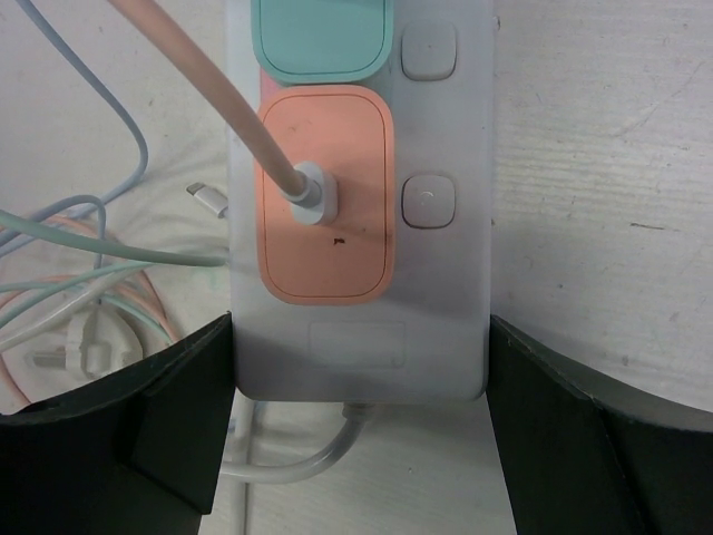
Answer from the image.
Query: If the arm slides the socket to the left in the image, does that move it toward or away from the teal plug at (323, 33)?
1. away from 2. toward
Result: 2
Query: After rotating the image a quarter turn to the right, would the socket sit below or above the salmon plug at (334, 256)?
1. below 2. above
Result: 1
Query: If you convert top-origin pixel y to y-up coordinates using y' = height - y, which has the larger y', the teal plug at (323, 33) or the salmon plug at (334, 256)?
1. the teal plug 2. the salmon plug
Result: 1
